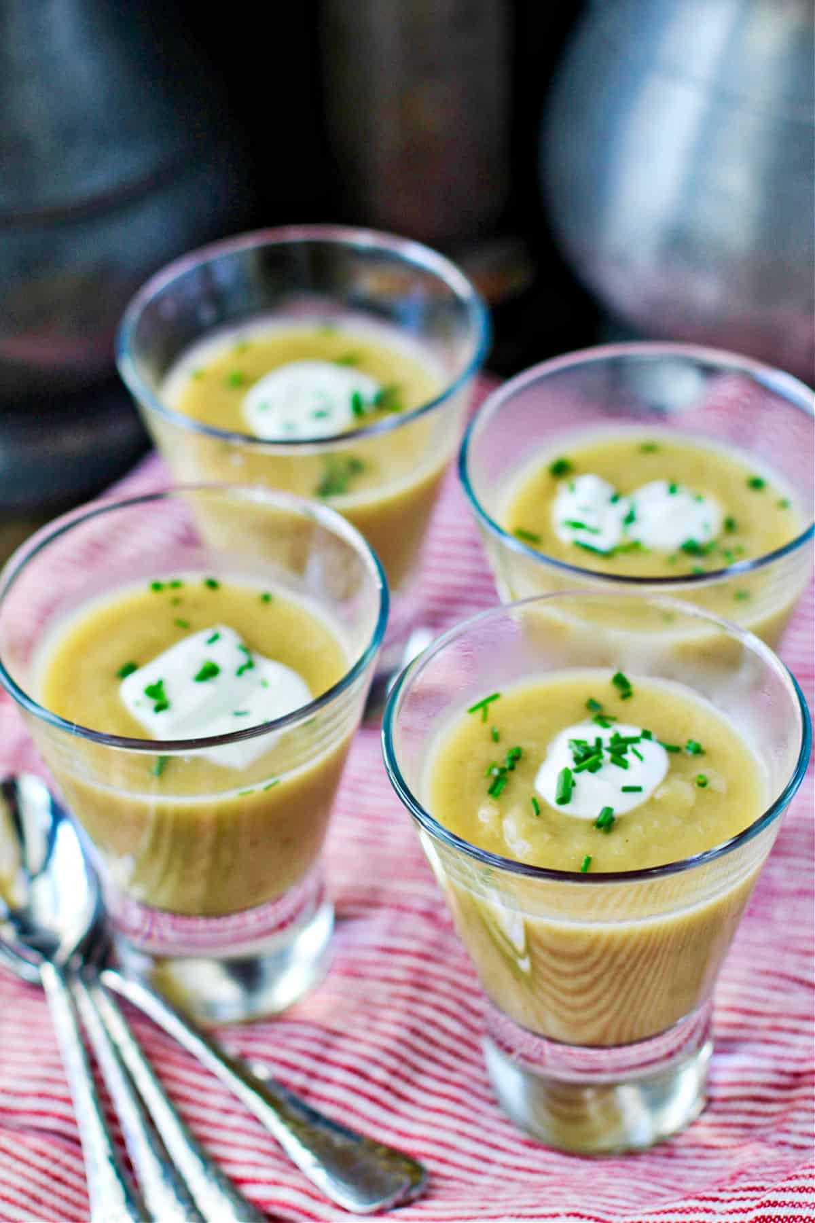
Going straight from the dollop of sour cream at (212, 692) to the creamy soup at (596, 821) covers 8 cm.
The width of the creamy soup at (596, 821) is 6 cm.
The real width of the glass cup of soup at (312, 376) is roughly 8 cm.
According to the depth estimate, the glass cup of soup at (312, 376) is 50 cm from the camera.
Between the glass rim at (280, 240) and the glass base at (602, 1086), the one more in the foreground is the glass base.
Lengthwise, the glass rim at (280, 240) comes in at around 8 cm.
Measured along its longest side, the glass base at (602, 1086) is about 4 cm.
